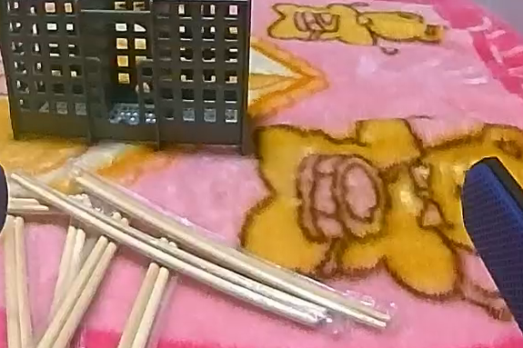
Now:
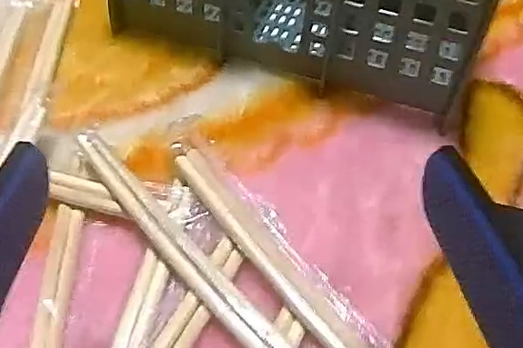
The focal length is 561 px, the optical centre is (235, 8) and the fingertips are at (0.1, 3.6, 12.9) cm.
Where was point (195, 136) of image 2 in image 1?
[84, 176]
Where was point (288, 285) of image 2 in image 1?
[164, 224]
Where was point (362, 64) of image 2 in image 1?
[180, 120]
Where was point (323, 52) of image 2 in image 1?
[155, 118]
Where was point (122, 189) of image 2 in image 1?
[47, 195]
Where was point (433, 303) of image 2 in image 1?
[256, 226]
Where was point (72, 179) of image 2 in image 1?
[12, 199]
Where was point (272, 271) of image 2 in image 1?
[152, 220]
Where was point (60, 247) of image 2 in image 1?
[11, 236]
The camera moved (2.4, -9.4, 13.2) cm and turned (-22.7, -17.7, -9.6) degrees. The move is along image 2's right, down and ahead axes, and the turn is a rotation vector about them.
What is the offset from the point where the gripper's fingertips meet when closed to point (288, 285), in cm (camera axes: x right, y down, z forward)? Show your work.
Match in image 1: (164, 224)
Lens distortion: large, but it mostly cancels out here
Without the rotation = (164, 224) rotated by (22.7, 17.7, 9.6) degrees = (324, -8)
Parallax in y = -8 − 285 = -293 px
Pixels from centre = -8 − 8 = -16 px
Depth = (focal length × move down − pixels from centre × move ahead) / parallax = (561 × (-9.4) − (-16) × 13.2) / (-293) = (-5273.4 − (-211.2)) / (-293) = -5062.2 / (-293) = 17.3 cm
Right of the camera ≈ 1.8 cm
Down from the camera ≈ 9.4 cm
Offset = (right, down, depth) − fingertips = (1.8, 9.4, 17.3) − (0.1, 3.6, 12.9) = (1.7, 5.8, 4.4) cm
If I closed now, would that point be between the fingertips? no
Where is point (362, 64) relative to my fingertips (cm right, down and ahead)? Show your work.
Match in image 1: (180, 120)
Lens distortion: small
Without the rotation = (180, 120) rotated by (22.7, 17.7, 9.6) degrees = (358, -102)
Parallax in y = -102 − 64 = -166 px
Pixels from centre = -102 − 8 = -110 px
Depth = (focal length × move down − pixels from centre × move ahead) / parallax = (561 × (-9.4) − (-110) × 13.2) / (-166) = (-5273.4 − (-1452)) / (-166) = -3821.4 / (-166) = 23.0 cm
Right of the camera = (x − centre x) × depth / focal length = (362 − 235) × 23.0 / 561 = 5.2 cm
Down from the camera = (y − centre y) × depth / focal length = (64 − 8) × 23.0 / 561 = 2.3 cm
Offset = (right, down, depth) − fingertips = (5.2, 2.3, 23.0) − (0.1, 3.6, 12.9) = (5.1, -1.3, 10.1) cm
If I closed now, would that point be between the fingertips? no
